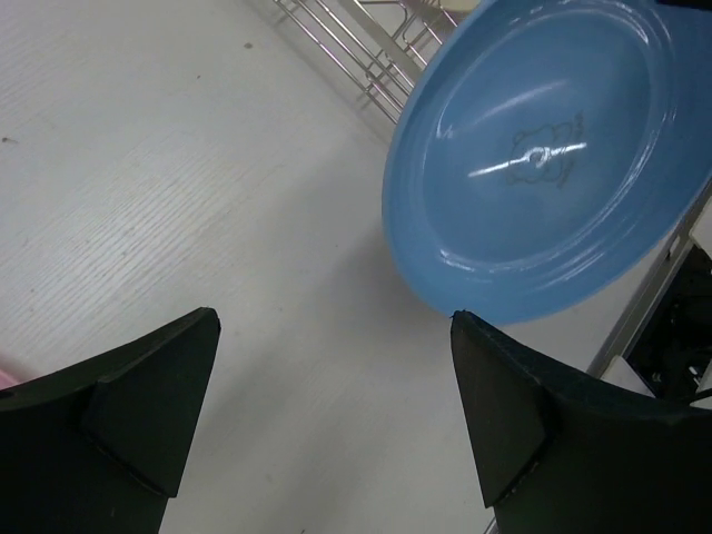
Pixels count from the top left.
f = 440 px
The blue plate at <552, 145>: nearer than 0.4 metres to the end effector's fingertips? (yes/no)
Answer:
yes
